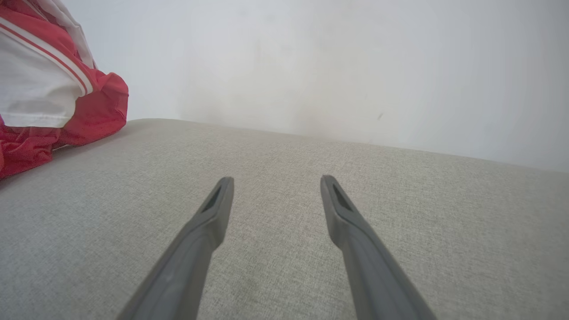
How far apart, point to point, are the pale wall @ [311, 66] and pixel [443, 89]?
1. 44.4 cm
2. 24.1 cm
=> 2
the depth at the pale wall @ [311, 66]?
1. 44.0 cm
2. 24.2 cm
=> 1
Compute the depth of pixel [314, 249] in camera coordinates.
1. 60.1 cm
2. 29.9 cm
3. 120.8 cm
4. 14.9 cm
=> 4
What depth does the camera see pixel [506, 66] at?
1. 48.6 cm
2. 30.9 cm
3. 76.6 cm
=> 2
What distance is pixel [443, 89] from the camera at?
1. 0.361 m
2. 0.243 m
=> 1
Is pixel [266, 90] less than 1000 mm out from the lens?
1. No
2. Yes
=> 2
